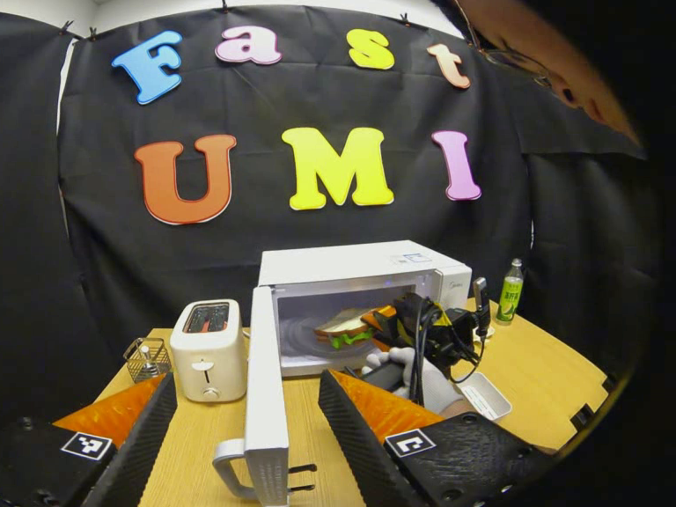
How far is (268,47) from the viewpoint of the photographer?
71.3 cm

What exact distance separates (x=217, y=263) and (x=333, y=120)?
0.64m

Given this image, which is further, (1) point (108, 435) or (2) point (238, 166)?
(2) point (238, 166)

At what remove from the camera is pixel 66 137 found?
1.641 ft

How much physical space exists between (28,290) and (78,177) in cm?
43.0

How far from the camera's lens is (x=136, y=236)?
65.8 centimetres

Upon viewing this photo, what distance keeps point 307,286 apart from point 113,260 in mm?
644

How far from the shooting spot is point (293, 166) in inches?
32.02

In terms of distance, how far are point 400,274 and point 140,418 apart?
0.47 metres

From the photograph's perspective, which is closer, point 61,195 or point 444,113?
point 61,195

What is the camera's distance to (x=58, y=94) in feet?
1.37

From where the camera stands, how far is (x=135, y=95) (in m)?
0.58

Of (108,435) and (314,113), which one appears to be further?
(314,113)

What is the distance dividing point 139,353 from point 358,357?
1.454 feet

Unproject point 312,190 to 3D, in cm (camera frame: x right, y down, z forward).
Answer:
(-7.0, -21.8, 84.3)

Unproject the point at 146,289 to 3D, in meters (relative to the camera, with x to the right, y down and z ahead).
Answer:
(-0.564, 0.125, 0.691)

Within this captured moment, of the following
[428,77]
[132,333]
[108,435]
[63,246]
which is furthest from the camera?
[428,77]

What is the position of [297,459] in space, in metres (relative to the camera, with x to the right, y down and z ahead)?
(-0.029, 0.343, 0.311)

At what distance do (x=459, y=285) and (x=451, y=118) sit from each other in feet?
2.69

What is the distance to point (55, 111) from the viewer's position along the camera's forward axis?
0.43m

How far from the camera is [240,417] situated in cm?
39.2

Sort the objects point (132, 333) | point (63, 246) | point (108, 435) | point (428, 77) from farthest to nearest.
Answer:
point (428, 77) > point (132, 333) > point (63, 246) > point (108, 435)

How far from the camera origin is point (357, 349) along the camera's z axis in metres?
0.55
